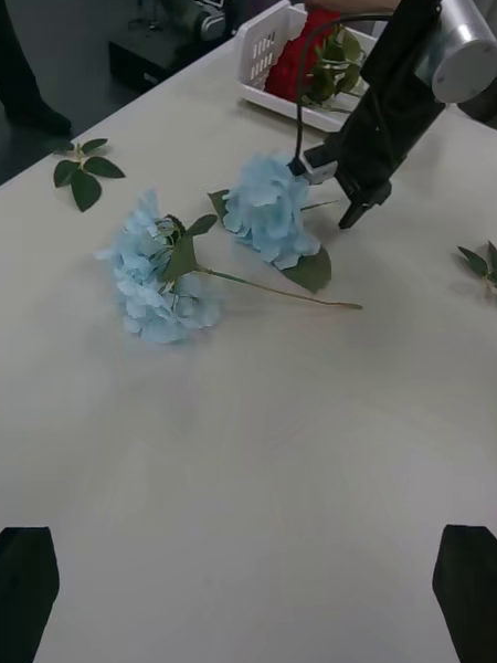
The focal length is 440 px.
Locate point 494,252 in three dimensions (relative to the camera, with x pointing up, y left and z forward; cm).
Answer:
(12.6, -39.0, 67.9)

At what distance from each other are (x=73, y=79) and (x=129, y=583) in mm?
2554

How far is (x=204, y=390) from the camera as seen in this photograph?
1.443ft

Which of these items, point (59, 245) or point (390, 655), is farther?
point (59, 245)

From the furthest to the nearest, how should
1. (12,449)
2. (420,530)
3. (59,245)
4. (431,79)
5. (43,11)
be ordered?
(43,11) > (59,245) > (431,79) > (420,530) > (12,449)

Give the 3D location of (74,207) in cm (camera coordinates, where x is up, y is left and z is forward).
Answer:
(16.3, 22.7, 56.1)

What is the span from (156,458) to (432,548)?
263mm

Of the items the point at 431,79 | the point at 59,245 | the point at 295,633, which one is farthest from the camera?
the point at 59,245

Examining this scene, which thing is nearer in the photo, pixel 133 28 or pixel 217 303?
pixel 217 303

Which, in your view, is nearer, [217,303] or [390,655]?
[390,655]

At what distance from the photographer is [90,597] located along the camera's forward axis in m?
0.320

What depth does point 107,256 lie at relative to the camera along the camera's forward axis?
1.412 feet

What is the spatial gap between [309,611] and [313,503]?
8.4 cm

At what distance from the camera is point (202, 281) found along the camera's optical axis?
528mm

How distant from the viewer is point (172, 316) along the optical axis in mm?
424

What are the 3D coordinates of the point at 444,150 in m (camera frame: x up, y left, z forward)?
(0.370, -0.401, 0.872)

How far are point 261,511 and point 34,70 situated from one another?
2595mm

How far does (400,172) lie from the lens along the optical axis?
0.784m

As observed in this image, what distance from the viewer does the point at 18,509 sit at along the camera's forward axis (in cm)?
34.4

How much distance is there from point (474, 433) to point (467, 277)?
0.263m

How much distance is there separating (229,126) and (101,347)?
50.9cm

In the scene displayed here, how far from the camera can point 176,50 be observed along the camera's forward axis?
225.5 centimetres

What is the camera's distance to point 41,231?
52.3 centimetres
